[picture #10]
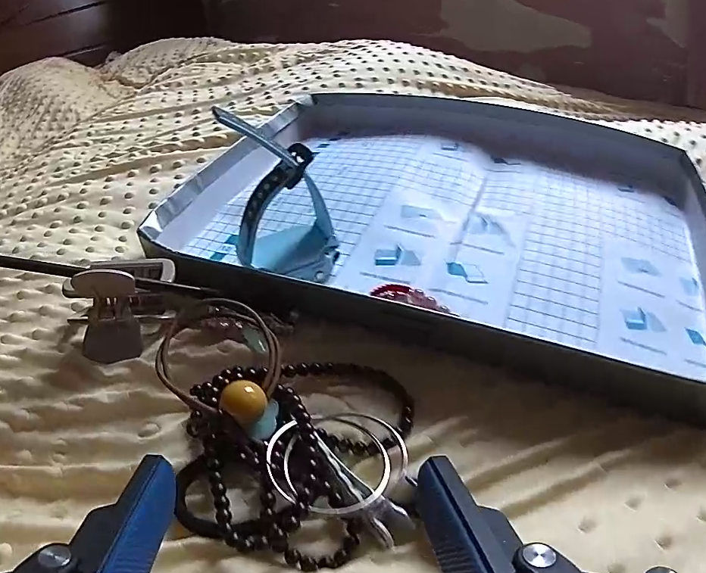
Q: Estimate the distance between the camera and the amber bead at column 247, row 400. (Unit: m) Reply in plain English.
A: Maybe 0.169 meters.
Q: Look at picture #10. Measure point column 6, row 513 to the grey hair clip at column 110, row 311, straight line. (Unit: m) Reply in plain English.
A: I'd say 0.113 meters.
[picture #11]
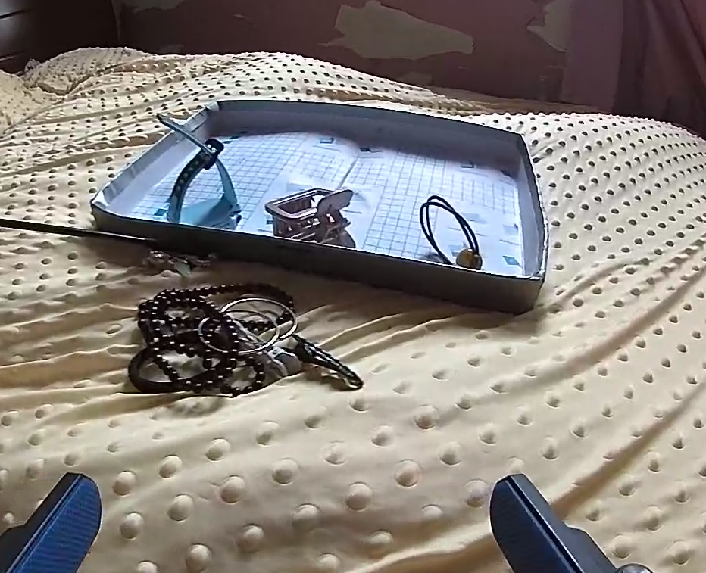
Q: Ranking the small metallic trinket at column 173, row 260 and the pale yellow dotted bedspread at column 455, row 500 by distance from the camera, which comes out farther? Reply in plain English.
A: The small metallic trinket sits farther back.
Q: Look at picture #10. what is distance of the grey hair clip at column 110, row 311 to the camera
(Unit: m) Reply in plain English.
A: It's 0.211 meters away.
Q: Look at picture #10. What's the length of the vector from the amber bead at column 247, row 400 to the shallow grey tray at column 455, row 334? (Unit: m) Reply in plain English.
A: About 0.091 meters, straight-line.
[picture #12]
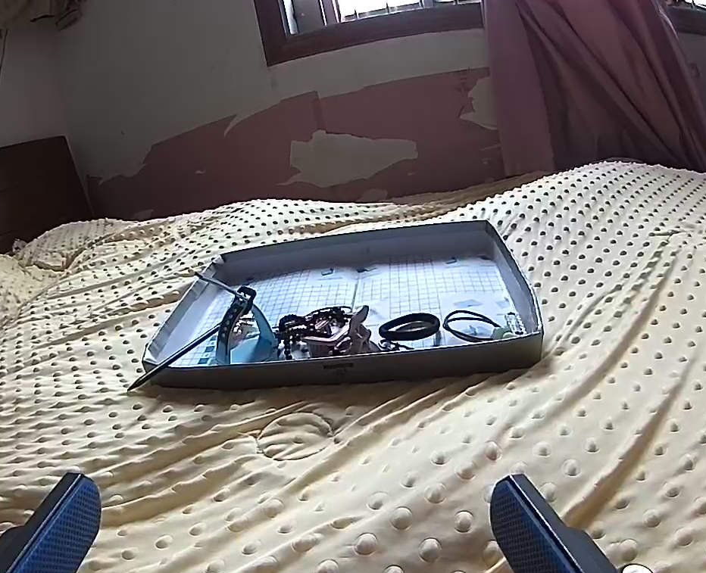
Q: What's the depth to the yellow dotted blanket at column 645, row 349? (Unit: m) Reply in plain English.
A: Maybe 0.304 meters.
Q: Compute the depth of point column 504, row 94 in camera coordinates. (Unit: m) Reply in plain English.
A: That's 1.113 meters.
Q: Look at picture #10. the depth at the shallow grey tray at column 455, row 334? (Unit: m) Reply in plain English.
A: It's roughly 0.195 meters from the lens.
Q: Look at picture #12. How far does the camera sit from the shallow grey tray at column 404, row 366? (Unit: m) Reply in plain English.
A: I'd say 0.355 meters.
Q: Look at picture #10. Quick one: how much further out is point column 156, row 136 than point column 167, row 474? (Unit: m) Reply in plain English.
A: Just about 0.361 meters.
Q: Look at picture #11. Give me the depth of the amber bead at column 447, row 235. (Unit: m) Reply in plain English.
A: 0.365 meters from the camera.
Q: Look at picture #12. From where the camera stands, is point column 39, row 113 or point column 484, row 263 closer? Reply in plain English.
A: Point column 484, row 263 sits closer.
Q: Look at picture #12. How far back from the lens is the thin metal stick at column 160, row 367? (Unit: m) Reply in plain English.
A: Somewhere near 0.381 meters.
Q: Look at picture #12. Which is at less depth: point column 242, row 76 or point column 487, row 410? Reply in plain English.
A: Point column 487, row 410, I think.
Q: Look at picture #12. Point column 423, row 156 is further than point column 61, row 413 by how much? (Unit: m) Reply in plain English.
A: Point column 423, row 156 is farther by 0.936 meters.
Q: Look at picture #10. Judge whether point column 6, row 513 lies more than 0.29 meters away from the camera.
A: Nope
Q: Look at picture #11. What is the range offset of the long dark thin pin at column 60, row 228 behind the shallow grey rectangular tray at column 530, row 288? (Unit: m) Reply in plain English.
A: Roughly 0.050 meters.
